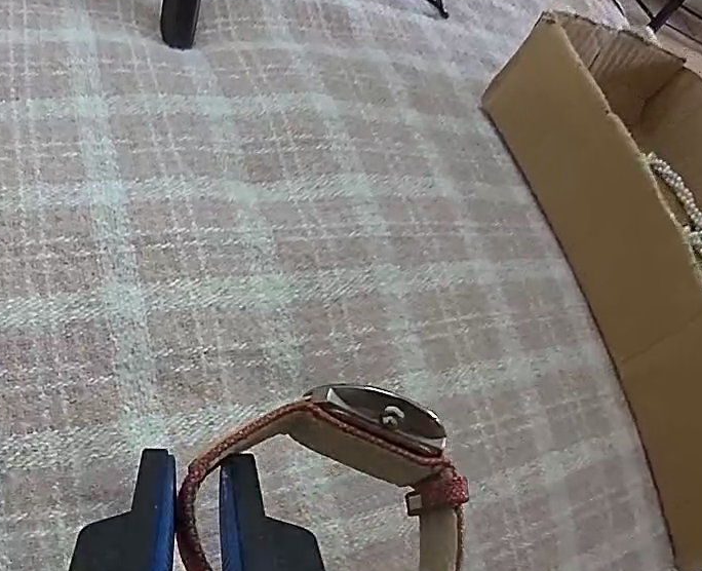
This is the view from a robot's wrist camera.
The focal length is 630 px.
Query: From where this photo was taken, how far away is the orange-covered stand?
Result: no orange-covered stand in this image
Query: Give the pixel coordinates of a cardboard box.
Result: [600, 236]
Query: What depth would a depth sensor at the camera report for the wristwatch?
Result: ~12.8 centimetres
